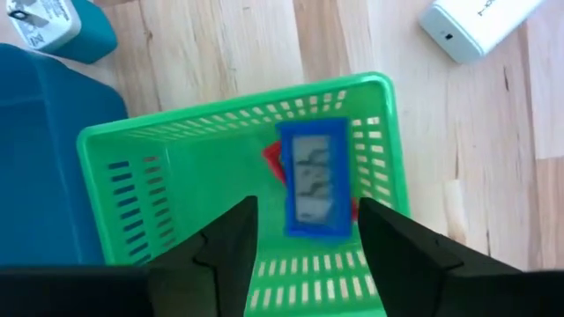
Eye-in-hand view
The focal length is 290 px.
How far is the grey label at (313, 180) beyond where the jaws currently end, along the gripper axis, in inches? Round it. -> 2in
